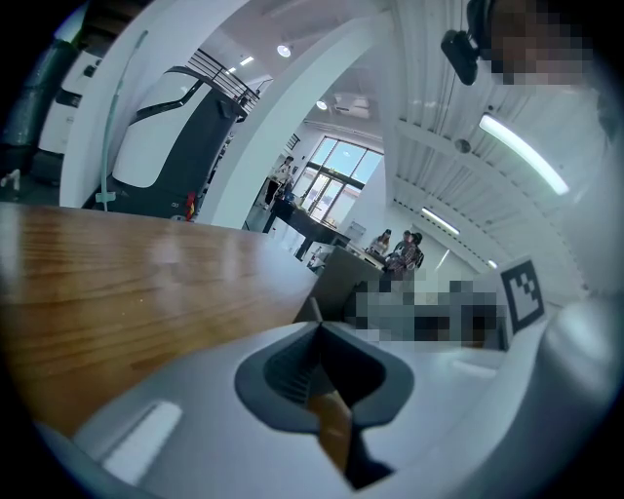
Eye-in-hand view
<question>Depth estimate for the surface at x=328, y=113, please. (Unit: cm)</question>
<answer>I'd say 475.2 centimeters.</answer>
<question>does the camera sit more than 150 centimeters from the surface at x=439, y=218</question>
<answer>Yes.</answer>
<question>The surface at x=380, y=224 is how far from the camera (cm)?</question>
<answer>About 456.2 centimeters.</answer>
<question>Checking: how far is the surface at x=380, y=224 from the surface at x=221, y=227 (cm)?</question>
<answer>Around 491.1 centimeters.</answer>
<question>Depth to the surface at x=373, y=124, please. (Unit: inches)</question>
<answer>It's roughly 157.2 inches from the lens.</answer>
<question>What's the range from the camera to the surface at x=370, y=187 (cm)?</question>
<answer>I'd say 466.6 centimeters.</answer>
